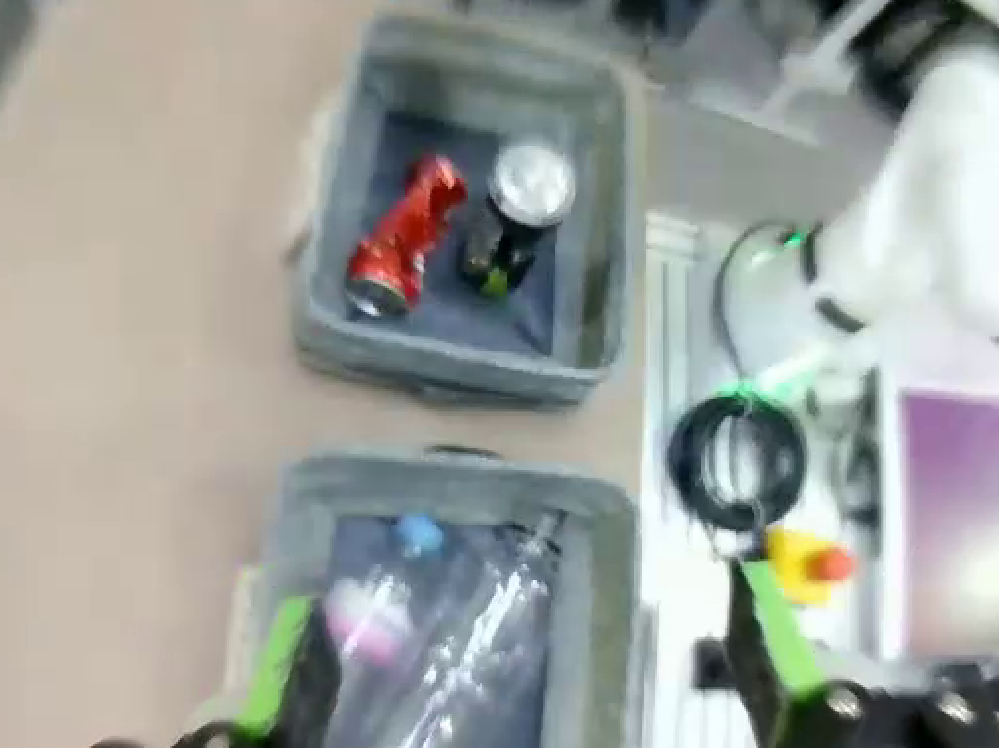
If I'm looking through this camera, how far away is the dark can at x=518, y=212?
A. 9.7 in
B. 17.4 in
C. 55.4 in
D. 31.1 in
B

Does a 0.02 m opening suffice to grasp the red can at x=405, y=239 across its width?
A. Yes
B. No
B

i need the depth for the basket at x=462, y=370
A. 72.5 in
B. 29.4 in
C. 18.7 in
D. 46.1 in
C

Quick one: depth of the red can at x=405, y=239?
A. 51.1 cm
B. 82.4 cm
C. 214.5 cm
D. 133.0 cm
A

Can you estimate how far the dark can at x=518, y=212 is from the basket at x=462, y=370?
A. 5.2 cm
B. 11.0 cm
B

